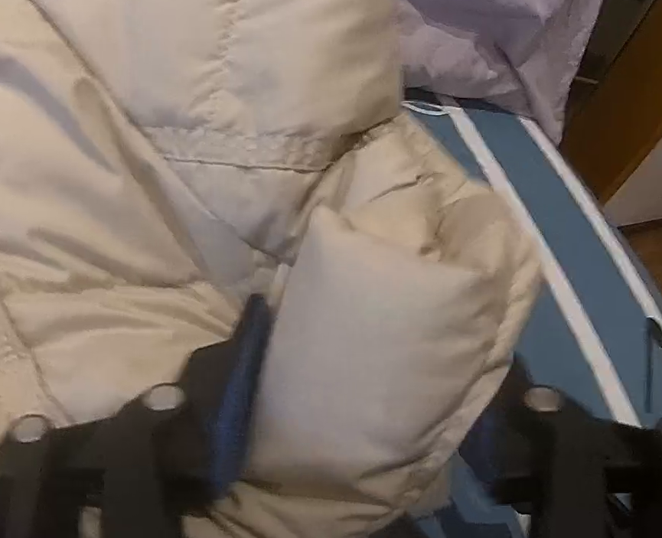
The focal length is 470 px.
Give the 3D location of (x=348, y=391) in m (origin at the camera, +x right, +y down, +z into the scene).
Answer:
(0.003, 0.023, 0.088)

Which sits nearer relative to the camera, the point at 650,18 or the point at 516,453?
the point at 516,453

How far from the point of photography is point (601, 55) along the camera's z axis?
4.181ft

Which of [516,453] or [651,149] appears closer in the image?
[516,453]

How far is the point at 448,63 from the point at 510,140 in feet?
0.415

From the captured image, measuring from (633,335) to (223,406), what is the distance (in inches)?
17.21

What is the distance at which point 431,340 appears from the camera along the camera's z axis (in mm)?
81

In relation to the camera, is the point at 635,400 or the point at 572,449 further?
the point at 635,400

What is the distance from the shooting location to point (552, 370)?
33.2cm

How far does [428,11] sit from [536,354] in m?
0.361

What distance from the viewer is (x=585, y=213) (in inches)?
19.08

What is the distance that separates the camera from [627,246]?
0.476 meters

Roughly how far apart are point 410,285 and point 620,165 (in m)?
1.634

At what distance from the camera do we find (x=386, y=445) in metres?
0.087

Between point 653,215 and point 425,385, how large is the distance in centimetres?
232.7

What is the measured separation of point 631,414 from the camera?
327mm

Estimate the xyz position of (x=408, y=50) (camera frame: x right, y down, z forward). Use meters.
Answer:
(0.080, -0.225, 0.447)

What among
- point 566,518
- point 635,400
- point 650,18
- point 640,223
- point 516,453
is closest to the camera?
point 566,518

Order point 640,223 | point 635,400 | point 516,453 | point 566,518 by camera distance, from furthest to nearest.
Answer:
point 640,223, point 635,400, point 516,453, point 566,518

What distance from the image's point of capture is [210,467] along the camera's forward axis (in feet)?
0.236

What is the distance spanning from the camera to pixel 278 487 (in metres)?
0.100

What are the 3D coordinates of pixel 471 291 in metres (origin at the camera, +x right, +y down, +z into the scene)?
(0.024, 0.004, 0.080)

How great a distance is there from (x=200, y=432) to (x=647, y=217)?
2.288 meters
